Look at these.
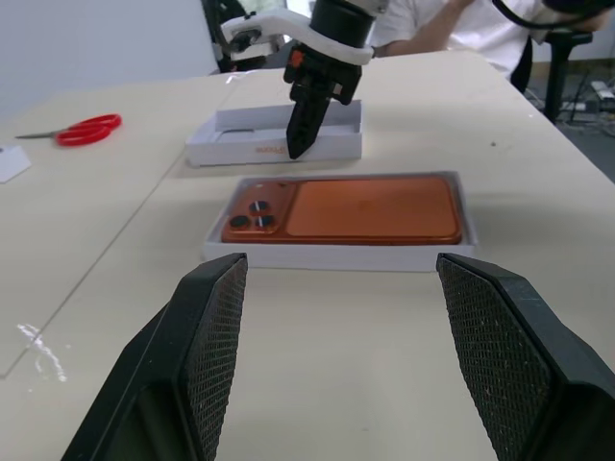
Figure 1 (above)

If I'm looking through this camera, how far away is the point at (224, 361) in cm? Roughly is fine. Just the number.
8
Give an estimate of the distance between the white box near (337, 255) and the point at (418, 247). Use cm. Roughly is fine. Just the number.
5
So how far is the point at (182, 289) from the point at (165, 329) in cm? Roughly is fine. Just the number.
1
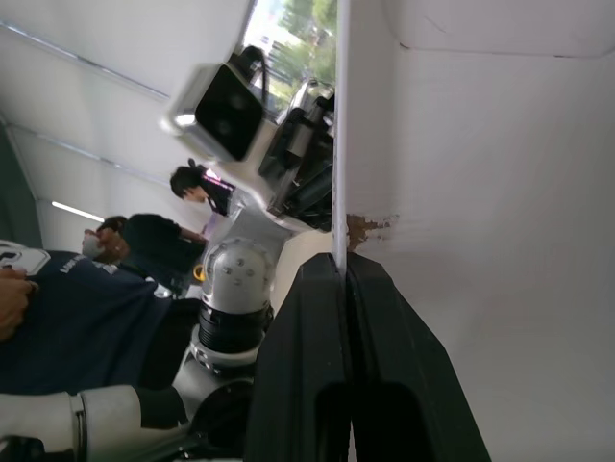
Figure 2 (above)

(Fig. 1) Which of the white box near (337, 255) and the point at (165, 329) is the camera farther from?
white box near (337, 255)
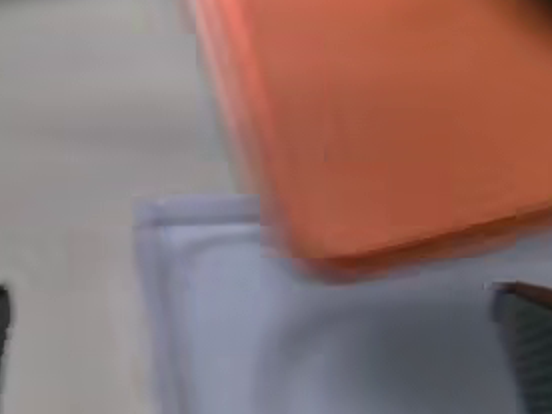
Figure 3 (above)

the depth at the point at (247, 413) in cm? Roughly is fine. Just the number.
17
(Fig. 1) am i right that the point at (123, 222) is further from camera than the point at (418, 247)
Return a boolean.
True
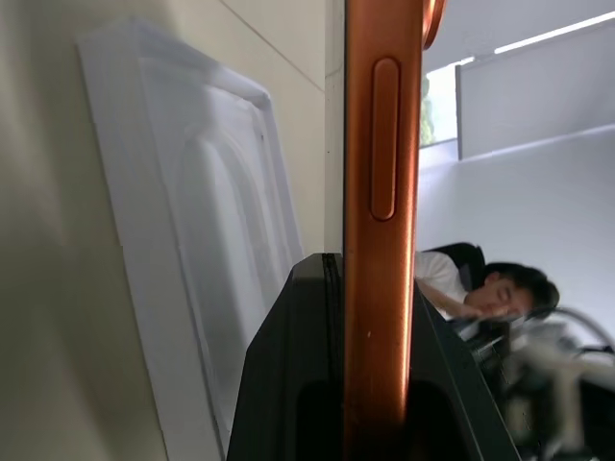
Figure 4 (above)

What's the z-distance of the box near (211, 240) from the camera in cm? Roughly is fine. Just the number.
17
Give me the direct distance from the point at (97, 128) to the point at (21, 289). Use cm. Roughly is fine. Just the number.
6
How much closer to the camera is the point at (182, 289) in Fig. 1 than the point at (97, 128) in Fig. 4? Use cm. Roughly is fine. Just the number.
5
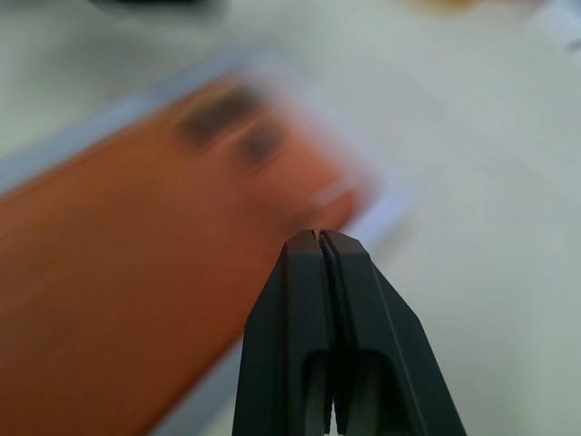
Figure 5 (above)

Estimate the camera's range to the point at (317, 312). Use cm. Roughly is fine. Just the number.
6
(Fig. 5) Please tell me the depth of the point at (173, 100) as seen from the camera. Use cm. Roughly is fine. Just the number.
18
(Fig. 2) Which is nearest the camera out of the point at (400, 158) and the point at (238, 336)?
point at (400, 158)
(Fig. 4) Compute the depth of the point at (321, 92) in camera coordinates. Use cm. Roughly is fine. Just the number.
41
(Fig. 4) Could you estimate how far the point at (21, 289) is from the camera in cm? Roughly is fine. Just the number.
9
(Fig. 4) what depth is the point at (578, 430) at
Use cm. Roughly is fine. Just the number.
20
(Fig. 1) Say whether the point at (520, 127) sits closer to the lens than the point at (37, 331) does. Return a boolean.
False
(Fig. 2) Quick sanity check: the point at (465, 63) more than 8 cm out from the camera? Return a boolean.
True
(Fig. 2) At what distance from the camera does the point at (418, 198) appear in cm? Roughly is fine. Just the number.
11
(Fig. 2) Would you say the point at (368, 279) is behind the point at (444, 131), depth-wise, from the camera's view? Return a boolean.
False
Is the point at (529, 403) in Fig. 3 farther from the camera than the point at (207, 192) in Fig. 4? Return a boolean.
False
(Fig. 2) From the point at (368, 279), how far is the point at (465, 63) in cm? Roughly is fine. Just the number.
9
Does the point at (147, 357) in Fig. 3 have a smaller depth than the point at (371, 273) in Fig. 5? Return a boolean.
False
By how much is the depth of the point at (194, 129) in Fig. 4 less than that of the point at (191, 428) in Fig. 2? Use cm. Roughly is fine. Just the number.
12
